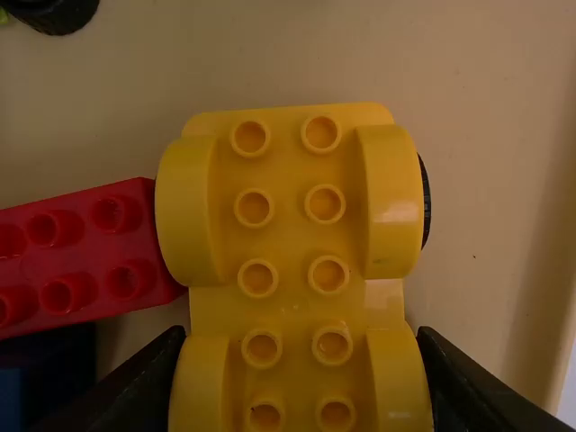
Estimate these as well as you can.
Q: left or right of the jaws: the long red block @ x=82, y=253
A: left
Q: how much to nudge the hand left or right for the dark blue block @ x=49, y=379
Answer in centimeters. Count right as positive.
A: -5.9
Q: What vertical offset, in the gripper frame, lies between the long red block @ x=82, y=253 and the gripper's approach axis in centimeters? Count up as positive.
A: 2.8
Q: Camera distance of the dark blue block @ x=49, y=379 in centimeters?
A: 8.2
